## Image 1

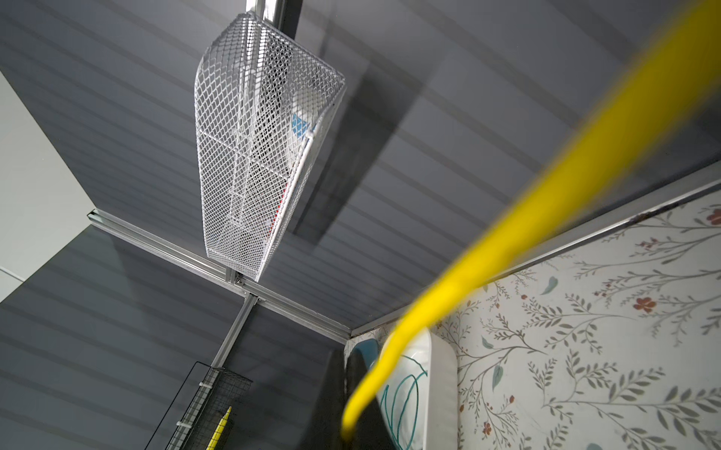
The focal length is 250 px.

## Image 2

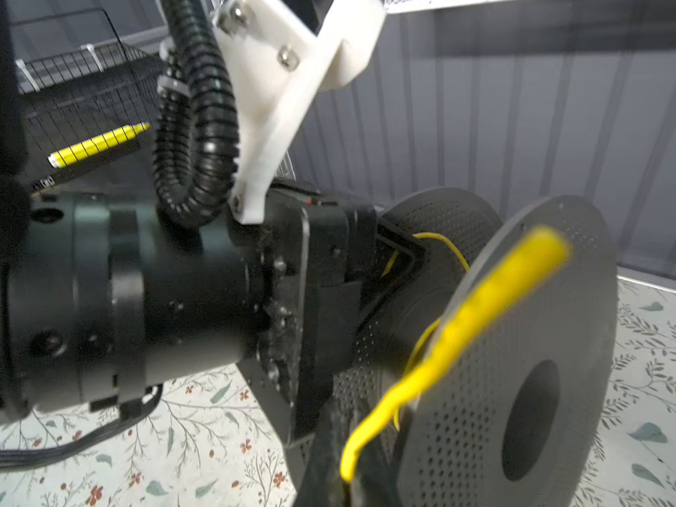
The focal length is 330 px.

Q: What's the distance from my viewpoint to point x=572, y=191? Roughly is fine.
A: 474mm
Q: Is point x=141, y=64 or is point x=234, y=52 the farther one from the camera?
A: point x=141, y=64
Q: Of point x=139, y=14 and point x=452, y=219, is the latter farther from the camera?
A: no
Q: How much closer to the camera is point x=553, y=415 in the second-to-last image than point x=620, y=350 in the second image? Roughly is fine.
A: 122mm
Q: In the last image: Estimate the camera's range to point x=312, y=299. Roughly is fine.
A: 86mm
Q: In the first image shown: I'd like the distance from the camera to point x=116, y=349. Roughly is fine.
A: 702mm
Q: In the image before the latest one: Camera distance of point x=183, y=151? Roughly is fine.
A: 480mm
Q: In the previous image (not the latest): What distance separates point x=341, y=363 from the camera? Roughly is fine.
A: 87mm
